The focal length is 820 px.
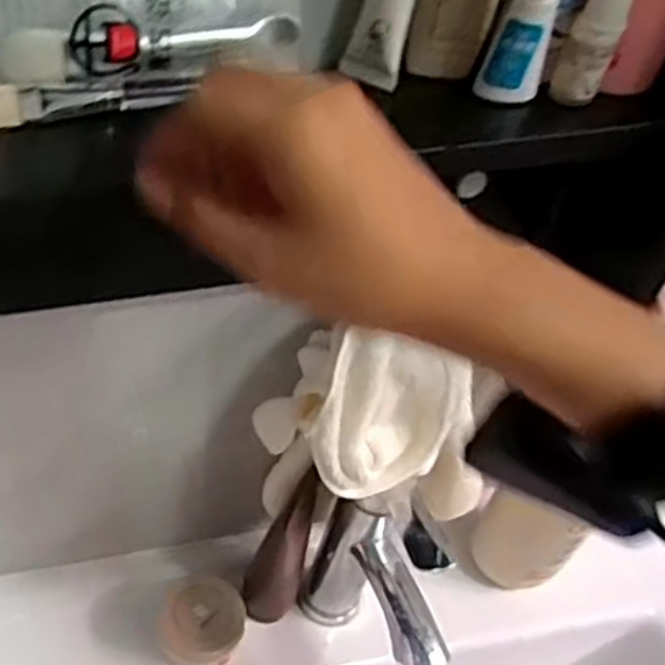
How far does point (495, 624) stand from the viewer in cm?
72.2

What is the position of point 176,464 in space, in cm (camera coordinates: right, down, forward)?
(-11.7, 9.9, 59.6)

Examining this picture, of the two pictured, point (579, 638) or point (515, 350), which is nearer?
point (515, 350)

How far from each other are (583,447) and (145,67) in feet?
0.797

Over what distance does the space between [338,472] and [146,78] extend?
25.3cm

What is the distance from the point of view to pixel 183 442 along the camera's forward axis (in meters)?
0.591

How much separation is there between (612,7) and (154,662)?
50.7 centimetres

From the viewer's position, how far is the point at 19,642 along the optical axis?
55.1 cm

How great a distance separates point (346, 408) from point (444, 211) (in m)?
0.228

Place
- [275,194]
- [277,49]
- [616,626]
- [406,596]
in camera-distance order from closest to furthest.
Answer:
[275,194] < [277,49] < [406,596] < [616,626]

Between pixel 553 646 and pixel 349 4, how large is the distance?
53.9cm

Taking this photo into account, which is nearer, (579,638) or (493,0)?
(493,0)

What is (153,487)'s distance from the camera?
59.7 cm

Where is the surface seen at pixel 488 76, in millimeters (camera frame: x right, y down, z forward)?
(64, -110, 415)

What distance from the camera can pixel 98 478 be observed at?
1.894 feet

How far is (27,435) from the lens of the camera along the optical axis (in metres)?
0.545

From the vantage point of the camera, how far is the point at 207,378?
573 millimetres

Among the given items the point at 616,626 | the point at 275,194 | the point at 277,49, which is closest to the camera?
the point at 275,194

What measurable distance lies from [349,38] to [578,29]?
97 millimetres

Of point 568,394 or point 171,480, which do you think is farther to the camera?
point 171,480

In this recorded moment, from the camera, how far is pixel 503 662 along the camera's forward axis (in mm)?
718

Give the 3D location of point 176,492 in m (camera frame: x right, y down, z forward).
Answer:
(-0.119, 0.123, 0.606)

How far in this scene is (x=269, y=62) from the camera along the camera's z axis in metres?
0.399
